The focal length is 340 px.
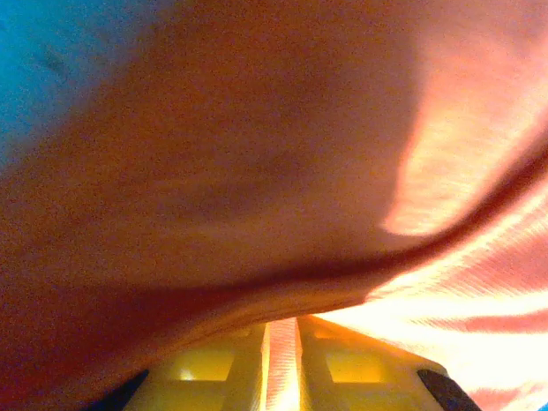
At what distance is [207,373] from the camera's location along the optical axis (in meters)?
0.07

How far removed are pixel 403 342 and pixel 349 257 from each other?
48 mm

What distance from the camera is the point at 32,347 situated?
2.94 inches

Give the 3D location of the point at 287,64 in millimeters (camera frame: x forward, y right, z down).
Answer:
(66, 3, -27)

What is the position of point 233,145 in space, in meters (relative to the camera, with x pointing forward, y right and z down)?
(0.071, -0.008, -0.012)

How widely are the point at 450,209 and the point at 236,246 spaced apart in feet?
0.21

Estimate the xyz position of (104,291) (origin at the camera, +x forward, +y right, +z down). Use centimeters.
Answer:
(7.5, -3.7, 1.9)

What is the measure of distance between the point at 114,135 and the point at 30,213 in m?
0.02

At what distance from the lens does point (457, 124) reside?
86mm

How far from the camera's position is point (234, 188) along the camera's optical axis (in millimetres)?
75

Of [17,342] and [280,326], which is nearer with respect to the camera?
[17,342]

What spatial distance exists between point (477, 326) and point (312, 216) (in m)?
0.09

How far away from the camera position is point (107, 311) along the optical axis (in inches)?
3.04

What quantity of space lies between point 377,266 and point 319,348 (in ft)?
0.12

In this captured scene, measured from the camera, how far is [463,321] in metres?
0.12

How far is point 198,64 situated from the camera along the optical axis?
0.201ft

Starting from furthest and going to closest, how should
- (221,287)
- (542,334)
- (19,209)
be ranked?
(542,334) > (221,287) > (19,209)

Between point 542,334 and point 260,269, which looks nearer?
point 260,269

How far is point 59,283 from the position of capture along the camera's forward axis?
0.07 meters

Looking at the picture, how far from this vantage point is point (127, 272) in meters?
0.07

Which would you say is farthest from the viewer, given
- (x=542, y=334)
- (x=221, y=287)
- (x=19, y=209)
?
(x=542, y=334)

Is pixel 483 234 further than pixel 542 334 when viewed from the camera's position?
No

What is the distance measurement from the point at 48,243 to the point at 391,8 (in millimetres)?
82
